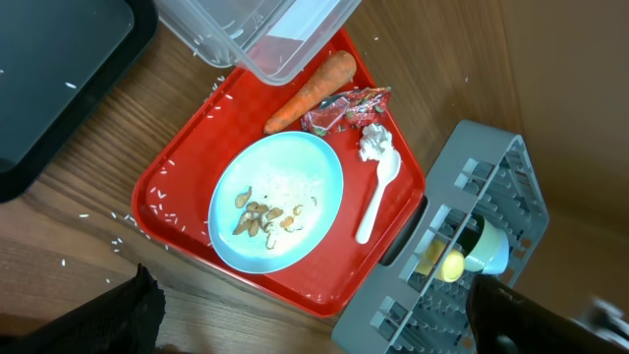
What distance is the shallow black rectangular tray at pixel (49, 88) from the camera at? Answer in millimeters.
236
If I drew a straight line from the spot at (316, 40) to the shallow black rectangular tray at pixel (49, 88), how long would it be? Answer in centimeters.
20
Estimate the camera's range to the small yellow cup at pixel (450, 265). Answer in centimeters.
55
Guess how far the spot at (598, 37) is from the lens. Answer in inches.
19
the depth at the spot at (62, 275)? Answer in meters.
0.29
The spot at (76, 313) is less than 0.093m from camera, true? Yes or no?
yes
